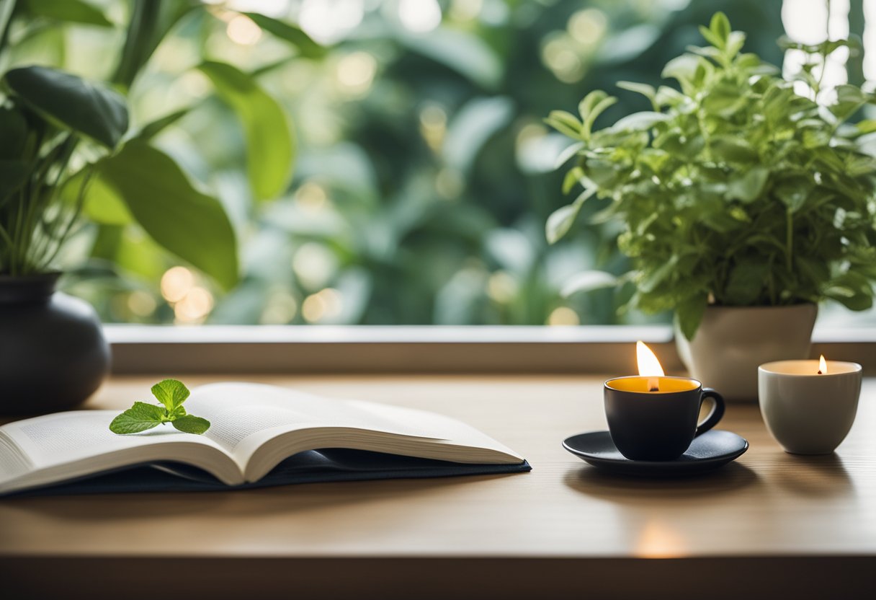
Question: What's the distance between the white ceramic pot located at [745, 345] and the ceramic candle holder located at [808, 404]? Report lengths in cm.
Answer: 18.1 cm

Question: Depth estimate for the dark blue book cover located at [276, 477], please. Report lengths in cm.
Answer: 82.2 cm

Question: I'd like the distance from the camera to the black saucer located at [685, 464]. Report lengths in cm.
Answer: 81.0 cm

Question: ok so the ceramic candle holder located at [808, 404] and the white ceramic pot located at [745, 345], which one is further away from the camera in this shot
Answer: The white ceramic pot

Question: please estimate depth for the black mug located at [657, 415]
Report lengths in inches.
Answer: 31.9 in

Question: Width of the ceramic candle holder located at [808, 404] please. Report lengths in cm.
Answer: 6.5 cm

